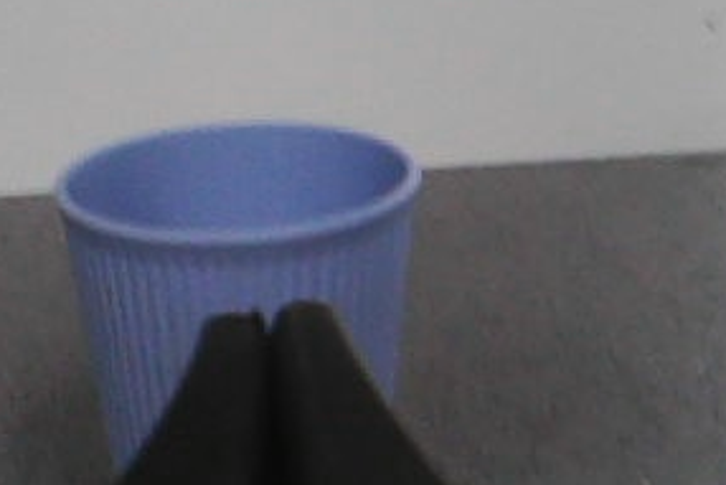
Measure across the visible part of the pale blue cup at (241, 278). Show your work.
Real size: about 7.4 cm
Opposite edges: (83, 312), (410, 242)
Size in the image = sqrt((410 - 83)^2 + (312 - 242)^2) = 334 px
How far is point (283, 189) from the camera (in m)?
0.32
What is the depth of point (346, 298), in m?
0.26
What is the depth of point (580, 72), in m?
0.60
